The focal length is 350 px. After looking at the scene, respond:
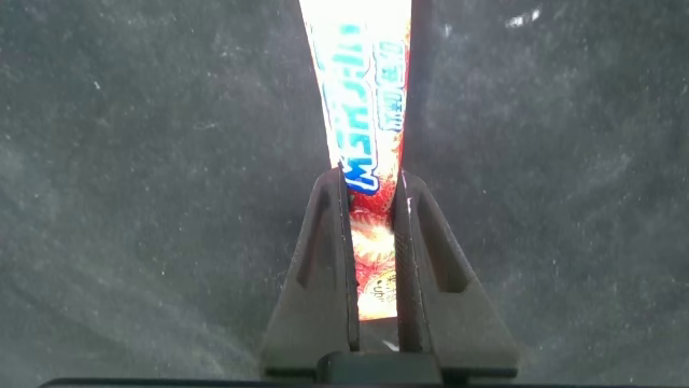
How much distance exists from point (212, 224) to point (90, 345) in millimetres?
87

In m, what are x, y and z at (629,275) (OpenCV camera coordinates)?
(0.131, 0.035, 0.157)

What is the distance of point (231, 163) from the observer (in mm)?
120

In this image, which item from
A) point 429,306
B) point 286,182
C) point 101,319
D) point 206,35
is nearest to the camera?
point 429,306

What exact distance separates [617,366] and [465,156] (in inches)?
6.20

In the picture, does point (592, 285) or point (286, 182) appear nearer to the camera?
point (286, 182)

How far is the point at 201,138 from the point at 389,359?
9.1 cm

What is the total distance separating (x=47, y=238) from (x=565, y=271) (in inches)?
8.26

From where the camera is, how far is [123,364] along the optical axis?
0.16m

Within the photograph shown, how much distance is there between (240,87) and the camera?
110 millimetres

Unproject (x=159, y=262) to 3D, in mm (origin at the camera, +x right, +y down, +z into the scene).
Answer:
(-71, 25, 136)

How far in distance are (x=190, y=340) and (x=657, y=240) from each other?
0.21m

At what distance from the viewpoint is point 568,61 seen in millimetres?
113

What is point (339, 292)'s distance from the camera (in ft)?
0.27

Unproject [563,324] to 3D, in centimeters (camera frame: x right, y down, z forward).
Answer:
(10.7, 6.2, 16.8)

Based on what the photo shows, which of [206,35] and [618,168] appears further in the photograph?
[618,168]

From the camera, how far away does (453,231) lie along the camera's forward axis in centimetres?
13.9

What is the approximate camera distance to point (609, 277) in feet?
0.52

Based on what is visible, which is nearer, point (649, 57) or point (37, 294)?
point (649, 57)

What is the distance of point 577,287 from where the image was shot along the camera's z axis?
0.16 metres

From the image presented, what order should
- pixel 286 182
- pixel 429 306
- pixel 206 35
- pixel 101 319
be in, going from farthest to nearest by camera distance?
1. pixel 101 319
2. pixel 286 182
3. pixel 206 35
4. pixel 429 306

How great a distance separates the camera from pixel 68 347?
153 mm

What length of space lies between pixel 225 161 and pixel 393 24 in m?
0.07
